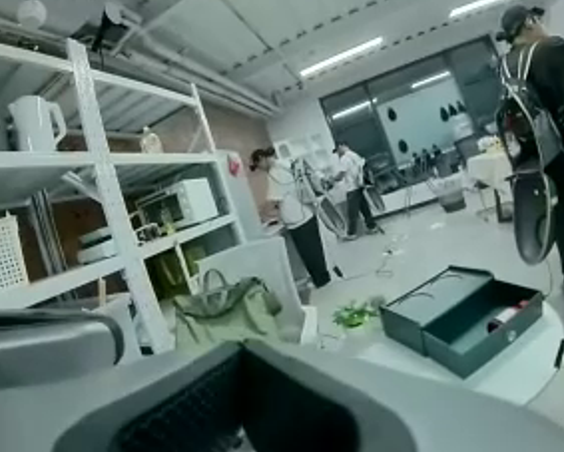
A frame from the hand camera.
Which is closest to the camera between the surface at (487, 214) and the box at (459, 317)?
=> the box at (459, 317)
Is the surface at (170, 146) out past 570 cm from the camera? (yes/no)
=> no
